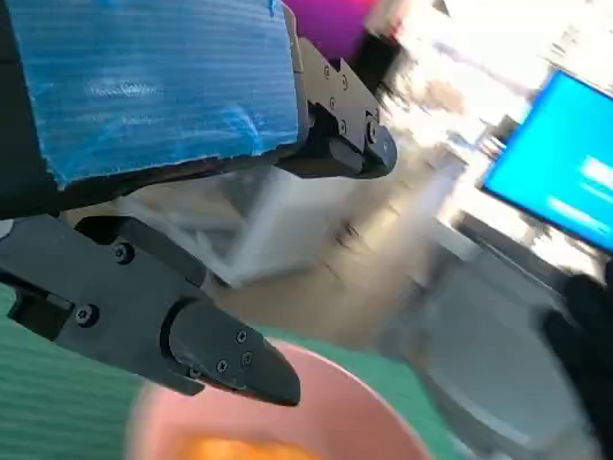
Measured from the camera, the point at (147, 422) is 0.218 metres away.
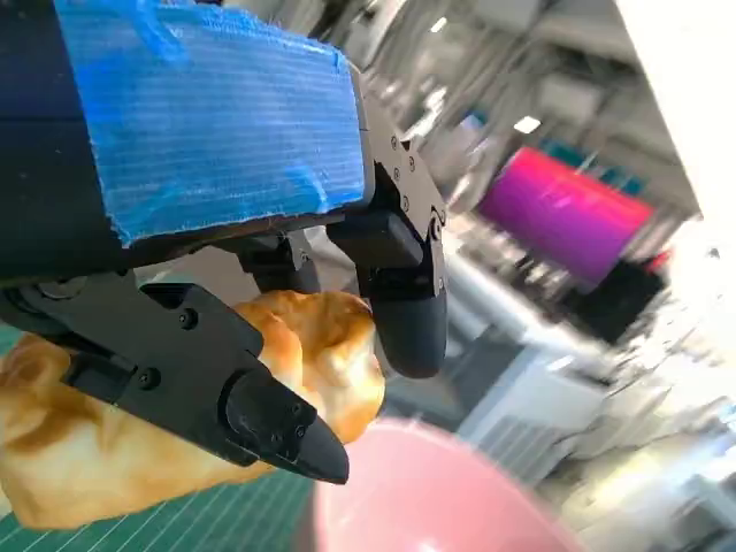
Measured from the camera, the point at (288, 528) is 0.281 metres away.
